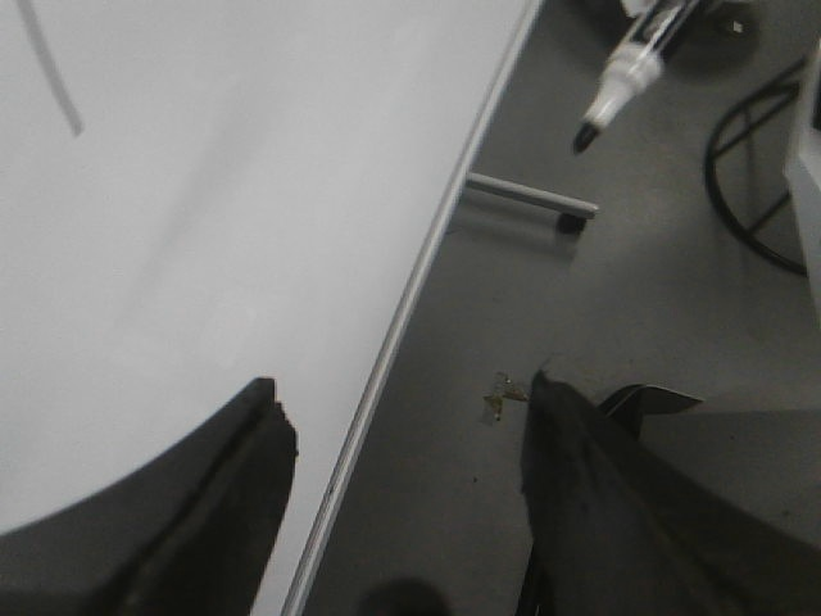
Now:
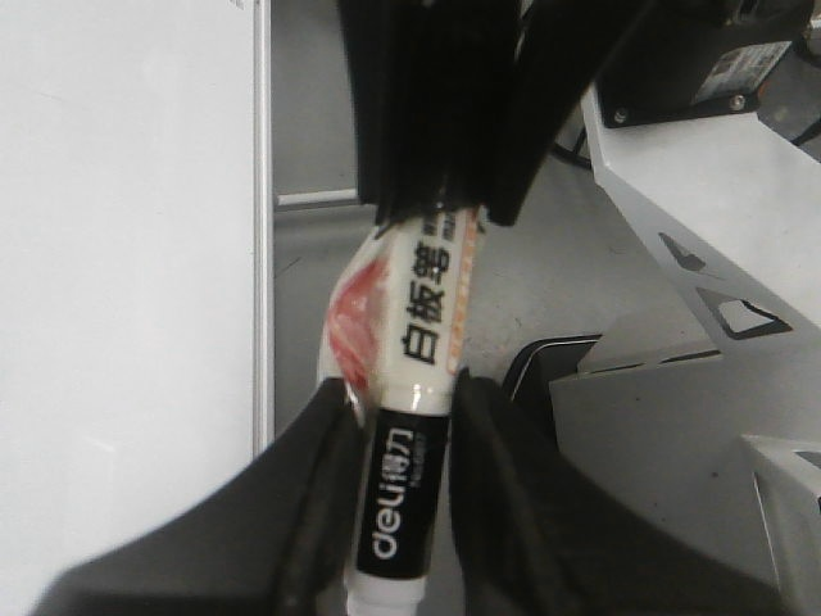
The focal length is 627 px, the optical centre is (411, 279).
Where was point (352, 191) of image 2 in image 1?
[525, 188]
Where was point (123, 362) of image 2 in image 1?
[354, 165]
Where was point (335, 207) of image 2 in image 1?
[505, 198]
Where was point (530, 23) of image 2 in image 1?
moved
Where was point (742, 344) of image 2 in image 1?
out of view
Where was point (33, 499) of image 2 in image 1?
[275, 215]
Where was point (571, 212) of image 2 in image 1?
[724, 284]
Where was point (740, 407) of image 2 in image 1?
out of view
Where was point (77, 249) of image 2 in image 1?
[357, 72]
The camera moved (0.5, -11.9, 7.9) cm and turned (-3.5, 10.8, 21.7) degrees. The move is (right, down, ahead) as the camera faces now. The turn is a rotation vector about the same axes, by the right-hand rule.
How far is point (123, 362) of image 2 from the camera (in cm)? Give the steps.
Same point in image 1: (354, 165)
Lens distortion: small
With the camera's turn undone = (354, 165) rotated by (3.5, -10.8, -21.7) degrees = (184, 174)
Shift in y = 174 - 362 = -188 px
Pixels from centre = 174 - 279 = -105 px
Depth = (focal length × move down - pixels from centre × move ahead) / shift = (627 × (-11.9) - (-105) × 7.9) / (-188) = (-7461.3 - (-829.5)) / (-188) = -6631.8 / (-188) = 35.3 cm
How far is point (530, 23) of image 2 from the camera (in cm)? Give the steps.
Same point in image 1: it moved, so can't triangulate
Depth ≈ 9.8 cm
